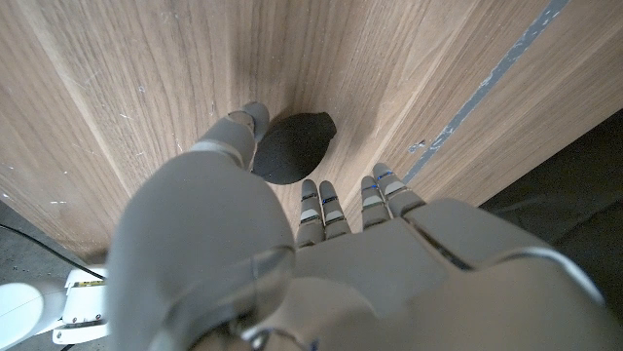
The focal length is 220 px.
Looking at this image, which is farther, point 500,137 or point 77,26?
point 500,137

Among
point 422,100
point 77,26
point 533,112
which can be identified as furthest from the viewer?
point 533,112

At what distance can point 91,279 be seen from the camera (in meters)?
0.291

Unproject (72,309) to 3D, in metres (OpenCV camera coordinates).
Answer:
(-0.300, 0.151, 0.277)

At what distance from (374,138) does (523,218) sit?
0.406 meters

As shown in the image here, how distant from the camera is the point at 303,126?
0.183 metres

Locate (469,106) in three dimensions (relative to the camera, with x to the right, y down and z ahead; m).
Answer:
(0.181, -0.076, 0.240)

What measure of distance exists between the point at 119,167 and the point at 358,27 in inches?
9.65

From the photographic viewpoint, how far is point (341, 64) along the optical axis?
0.178 metres

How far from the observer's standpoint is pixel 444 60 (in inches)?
7.60

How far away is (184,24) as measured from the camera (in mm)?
138

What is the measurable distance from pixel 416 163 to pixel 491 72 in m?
0.122

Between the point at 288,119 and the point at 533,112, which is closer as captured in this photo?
the point at 288,119

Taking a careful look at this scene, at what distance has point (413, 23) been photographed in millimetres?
164

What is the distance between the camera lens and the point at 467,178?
0.366 m

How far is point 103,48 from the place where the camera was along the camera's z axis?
0.457 feet

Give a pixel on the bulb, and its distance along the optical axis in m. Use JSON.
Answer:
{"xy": [291, 146], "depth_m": 0.186}

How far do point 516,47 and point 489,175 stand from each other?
23.8 cm
